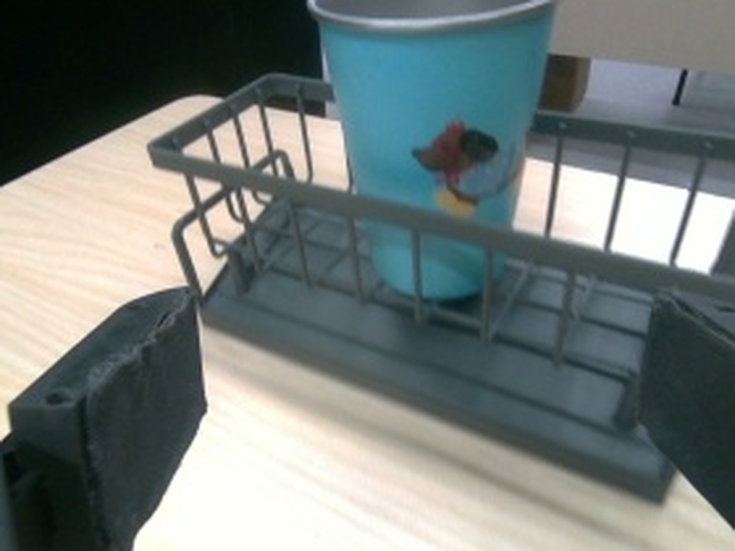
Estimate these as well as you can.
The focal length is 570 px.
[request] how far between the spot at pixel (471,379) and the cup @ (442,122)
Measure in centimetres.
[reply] Around 11.3 centimetres, point to point.
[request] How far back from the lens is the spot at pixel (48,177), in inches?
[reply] The spot at pixel (48,177) sits about 18.2 inches away.
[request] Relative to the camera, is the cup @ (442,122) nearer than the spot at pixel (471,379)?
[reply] yes
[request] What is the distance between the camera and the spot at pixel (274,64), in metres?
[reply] I'd estimate 1.443 metres.
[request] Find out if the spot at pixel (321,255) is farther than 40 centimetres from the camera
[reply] no
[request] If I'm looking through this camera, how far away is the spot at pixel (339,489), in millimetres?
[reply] Roughly 227 millimetres.
